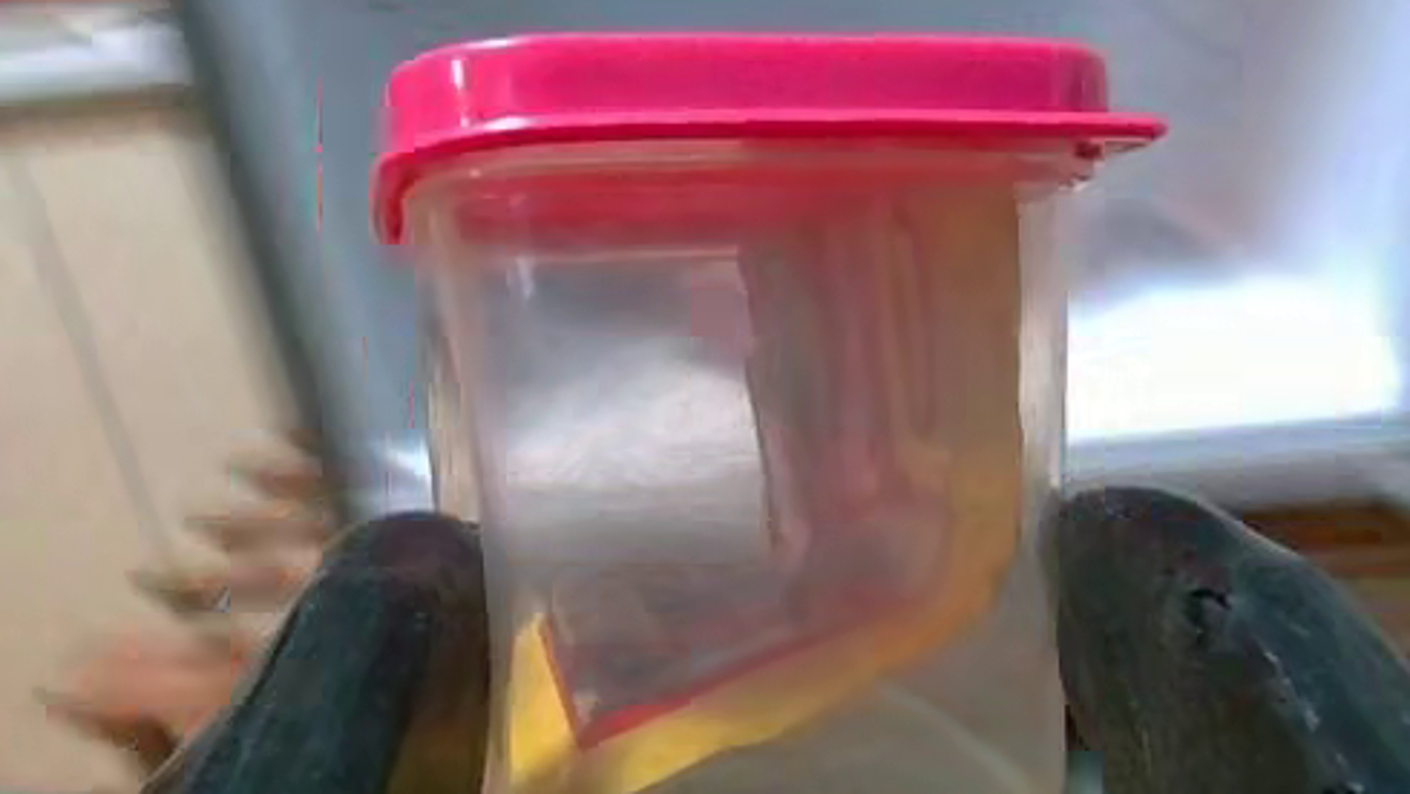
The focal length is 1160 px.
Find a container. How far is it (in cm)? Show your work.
Location: (763, 533)
Edge pixels: (435, 464), (1060, 464)
Apparent span = 1060 - 435 = 625 px
Real span: about 5.7 cm
Distance from the camera = focal length * real span / apparent span = 1160 * 5.7 / 625 = 10.6 cm
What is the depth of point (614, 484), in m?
0.101
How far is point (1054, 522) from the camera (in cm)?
10.7
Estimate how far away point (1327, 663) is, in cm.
6.6
